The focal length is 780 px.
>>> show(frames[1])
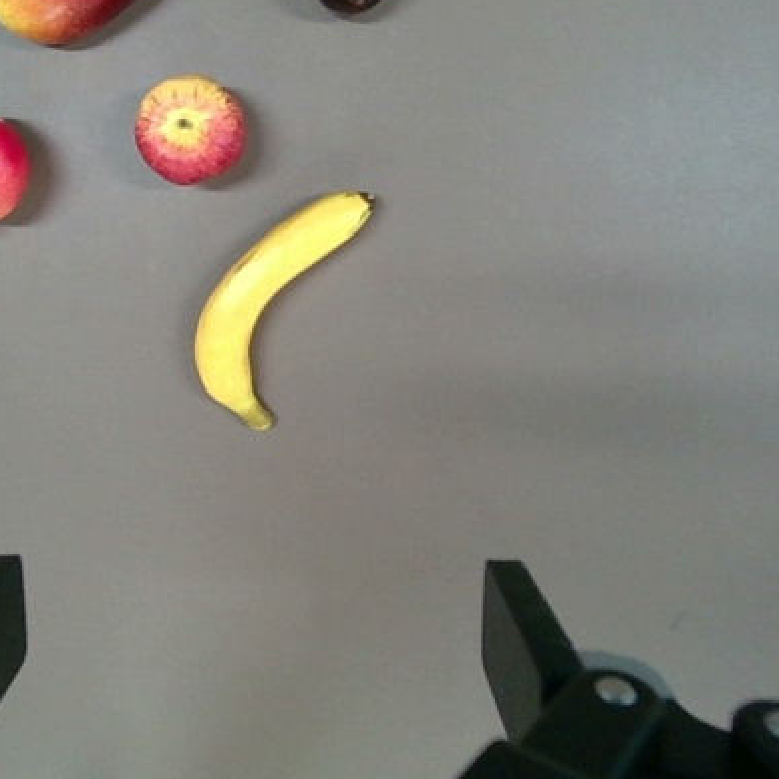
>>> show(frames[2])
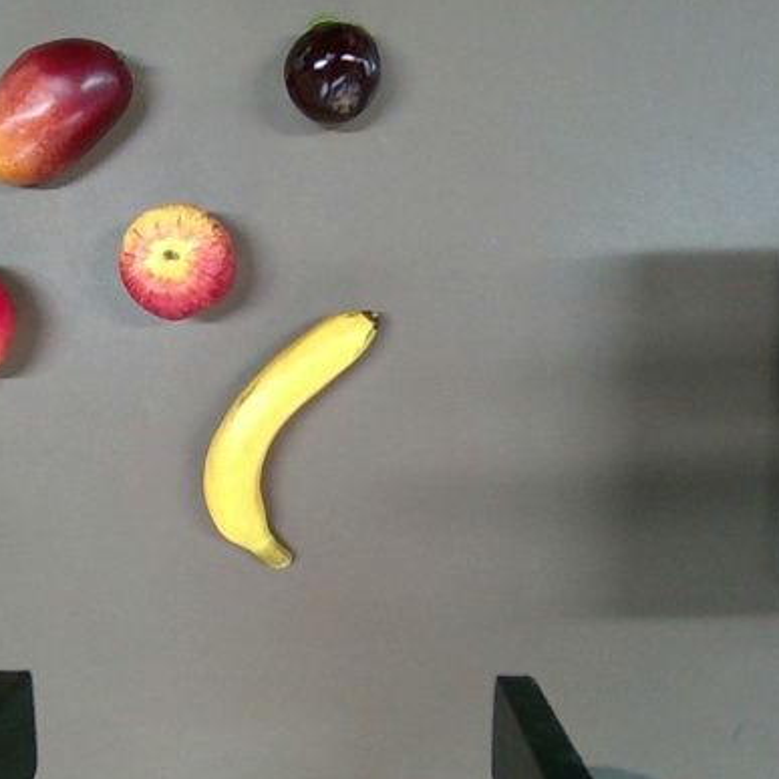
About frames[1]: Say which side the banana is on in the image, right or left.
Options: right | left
left
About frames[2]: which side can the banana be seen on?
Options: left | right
left
